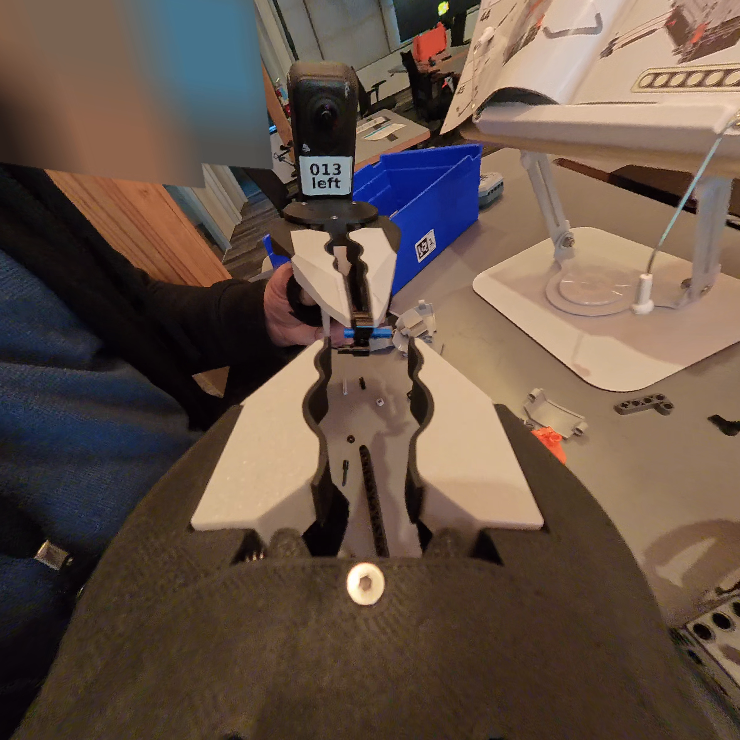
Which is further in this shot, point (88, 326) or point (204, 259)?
point (204, 259)

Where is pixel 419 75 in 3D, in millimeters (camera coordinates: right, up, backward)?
(583, 3438, -3628)

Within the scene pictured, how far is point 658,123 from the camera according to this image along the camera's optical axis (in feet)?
0.520

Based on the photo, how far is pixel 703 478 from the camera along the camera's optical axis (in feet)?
0.656

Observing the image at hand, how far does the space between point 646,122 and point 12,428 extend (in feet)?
1.269

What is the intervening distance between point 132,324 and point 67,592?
206 millimetres

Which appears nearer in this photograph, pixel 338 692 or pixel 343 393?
pixel 338 692

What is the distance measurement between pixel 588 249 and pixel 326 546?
1.394 feet

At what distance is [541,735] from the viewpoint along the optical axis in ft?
0.120

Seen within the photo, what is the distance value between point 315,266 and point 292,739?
17.3 centimetres

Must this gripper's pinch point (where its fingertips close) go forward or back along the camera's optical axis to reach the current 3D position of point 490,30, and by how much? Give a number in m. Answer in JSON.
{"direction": "forward", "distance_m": 0.127}

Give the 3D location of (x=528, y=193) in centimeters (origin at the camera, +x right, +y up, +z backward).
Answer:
(25.7, 28.7, -50.5)

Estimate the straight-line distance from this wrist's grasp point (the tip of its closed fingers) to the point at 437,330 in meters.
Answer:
0.237

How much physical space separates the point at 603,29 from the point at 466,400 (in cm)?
27.2

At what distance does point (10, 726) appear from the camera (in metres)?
0.150

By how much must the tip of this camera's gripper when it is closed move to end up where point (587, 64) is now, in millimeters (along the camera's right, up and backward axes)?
(141, 184, -50)

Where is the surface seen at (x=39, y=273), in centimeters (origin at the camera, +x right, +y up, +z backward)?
(-23.5, 6.9, -22.0)

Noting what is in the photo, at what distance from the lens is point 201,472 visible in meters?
0.072

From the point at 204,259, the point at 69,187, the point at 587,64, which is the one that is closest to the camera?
the point at 587,64

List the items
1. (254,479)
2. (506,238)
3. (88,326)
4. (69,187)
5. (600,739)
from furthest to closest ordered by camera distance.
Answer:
(69,187) > (506,238) > (88,326) > (254,479) > (600,739)

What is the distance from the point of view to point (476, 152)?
43.7 centimetres

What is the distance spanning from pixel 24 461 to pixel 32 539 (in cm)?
4.4

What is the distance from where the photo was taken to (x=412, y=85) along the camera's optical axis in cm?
379.2

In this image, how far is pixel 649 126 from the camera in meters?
0.162

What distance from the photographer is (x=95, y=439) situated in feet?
0.700

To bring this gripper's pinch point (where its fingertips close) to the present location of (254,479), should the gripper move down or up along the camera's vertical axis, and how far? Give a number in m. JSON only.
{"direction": "down", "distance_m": 0.040}

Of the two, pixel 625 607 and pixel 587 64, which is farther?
pixel 587 64
